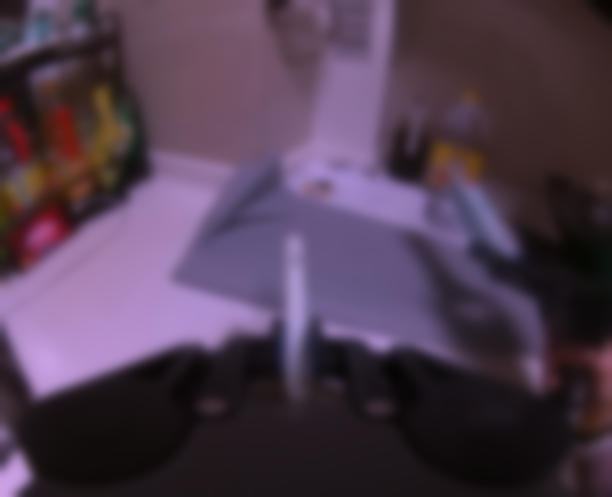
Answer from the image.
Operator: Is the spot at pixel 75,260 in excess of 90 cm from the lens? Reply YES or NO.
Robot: NO
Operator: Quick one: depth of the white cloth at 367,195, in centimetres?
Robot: 57.2
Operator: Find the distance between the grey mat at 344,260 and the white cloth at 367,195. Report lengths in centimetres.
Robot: 20.9
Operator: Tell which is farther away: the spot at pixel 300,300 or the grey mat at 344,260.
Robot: grey mat at 344,260
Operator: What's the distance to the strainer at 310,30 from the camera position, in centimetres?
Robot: 36.6
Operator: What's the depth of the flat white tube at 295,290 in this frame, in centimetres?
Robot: 16.3
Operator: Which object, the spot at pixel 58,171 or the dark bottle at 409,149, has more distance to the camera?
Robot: dark bottle at 409,149
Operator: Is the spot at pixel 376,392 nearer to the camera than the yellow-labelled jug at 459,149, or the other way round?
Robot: spot at pixel 376,392
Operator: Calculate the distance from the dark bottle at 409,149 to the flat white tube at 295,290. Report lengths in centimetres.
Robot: 54.3
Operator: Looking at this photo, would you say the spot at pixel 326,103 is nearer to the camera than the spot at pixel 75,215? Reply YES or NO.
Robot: NO
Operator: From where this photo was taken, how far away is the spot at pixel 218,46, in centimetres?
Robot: 35.5
